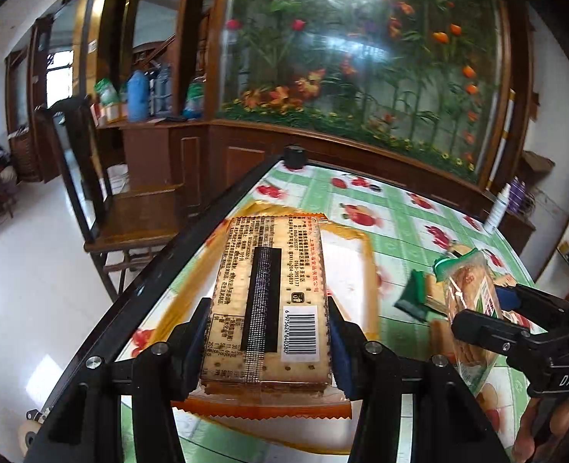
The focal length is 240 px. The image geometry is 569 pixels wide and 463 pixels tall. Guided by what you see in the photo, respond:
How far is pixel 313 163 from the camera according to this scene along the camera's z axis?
26.92 inches

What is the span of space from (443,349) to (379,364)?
0.244 metres

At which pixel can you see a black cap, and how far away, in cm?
[295, 156], 61.2 cm

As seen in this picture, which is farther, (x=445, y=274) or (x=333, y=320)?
(x=445, y=274)

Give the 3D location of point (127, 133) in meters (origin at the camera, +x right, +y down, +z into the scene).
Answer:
(-1.004, -0.660, 1.198)

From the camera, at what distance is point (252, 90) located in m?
1.193

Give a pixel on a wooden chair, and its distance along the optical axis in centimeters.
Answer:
[132,219], 78.1 centimeters

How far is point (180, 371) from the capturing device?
2.52 inches

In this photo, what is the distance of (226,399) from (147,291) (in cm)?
19.7

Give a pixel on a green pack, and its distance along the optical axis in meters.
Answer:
(416,296), 0.283 meters

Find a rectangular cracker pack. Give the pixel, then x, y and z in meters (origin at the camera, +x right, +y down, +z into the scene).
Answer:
(268,292), at (-0.007, 0.028, 0.107)

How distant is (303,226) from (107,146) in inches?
81.53

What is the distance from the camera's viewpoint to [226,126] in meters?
1.269

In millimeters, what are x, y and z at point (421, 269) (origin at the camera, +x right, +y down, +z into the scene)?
(231, 61, 346)

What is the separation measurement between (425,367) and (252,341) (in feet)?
0.229

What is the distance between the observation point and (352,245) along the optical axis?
34.7 cm

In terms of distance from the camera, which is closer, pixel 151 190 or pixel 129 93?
pixel 151 190

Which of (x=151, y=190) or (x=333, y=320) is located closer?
(x=333, y=320)

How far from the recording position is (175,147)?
4.090 ft

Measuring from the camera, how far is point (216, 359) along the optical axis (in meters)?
0.082

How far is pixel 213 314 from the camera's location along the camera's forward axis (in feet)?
0.321
